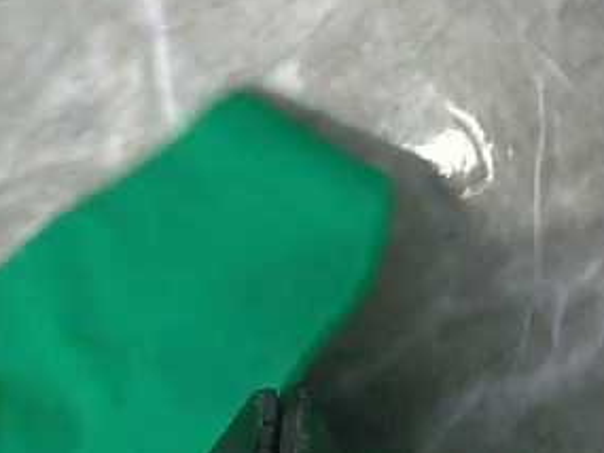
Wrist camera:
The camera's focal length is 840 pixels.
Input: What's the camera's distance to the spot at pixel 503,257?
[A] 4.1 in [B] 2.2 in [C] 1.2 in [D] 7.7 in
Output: D
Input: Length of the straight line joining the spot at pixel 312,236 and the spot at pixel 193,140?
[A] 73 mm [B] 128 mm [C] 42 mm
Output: C
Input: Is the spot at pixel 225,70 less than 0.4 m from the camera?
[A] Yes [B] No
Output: A
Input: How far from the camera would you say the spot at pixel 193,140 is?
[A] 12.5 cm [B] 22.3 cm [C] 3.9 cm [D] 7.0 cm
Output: B
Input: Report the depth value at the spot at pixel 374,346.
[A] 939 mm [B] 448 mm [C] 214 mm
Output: C
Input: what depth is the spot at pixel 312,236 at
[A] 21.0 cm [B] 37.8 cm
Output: A
